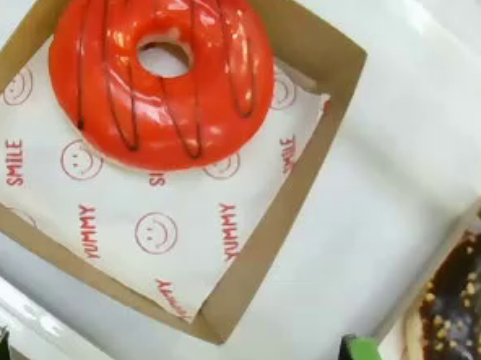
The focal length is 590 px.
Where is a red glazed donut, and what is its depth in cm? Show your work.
Pixel: (150, 120)
Edges: (49, 66), (272, 66)
Span in the image = 272 − 49 = 223 px
True span ≈ 9.0 cm
Depth = focal length × true span / span in the image = 590 × 9.0 / 223 = 23.8 cm
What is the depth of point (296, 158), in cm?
26.0
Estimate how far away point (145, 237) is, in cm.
24.4
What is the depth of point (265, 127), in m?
0.260
